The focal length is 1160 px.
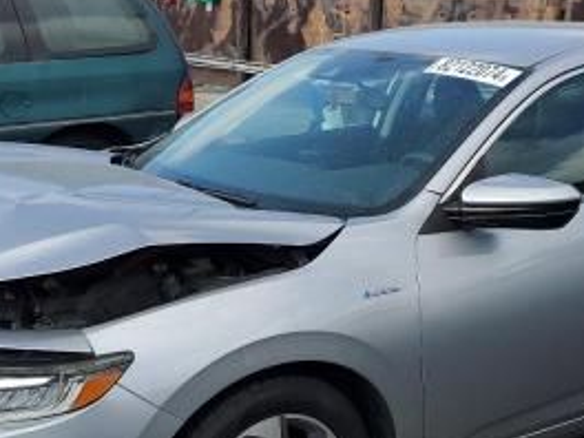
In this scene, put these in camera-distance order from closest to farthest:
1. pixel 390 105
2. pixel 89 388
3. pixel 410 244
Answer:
1. pixel 89 388
2. pixel 410 244
3. pixel 390 105

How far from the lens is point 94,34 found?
735 cm

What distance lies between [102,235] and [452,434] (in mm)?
1193

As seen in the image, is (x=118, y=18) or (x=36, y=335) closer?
(x=36, y=335)

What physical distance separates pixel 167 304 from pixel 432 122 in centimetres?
120

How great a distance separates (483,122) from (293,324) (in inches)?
39.3

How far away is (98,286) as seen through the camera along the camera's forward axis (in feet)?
9.89

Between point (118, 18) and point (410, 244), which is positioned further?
point (118, 18)

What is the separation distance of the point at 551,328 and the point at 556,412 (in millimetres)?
312

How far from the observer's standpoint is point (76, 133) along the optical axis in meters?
7.18

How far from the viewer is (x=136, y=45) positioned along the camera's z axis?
7.52 m

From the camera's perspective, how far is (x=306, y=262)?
311 cm

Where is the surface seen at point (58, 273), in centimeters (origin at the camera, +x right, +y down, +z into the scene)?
(-58, 14, 292)

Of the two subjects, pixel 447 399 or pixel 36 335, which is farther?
pixel 447 399

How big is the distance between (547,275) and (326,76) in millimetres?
1195

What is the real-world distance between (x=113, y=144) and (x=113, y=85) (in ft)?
1.21

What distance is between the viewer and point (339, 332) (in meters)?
3.04

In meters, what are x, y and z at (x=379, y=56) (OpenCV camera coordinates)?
(0.31, -0.58, 4.15)

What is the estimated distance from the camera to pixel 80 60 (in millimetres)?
7222

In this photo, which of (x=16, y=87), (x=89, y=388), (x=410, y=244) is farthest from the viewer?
(x=16, y=87)

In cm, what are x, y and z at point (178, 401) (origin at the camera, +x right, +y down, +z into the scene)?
(-27, 44, 278)

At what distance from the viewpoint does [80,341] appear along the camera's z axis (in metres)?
2.74

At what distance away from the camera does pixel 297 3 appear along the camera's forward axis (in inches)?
594
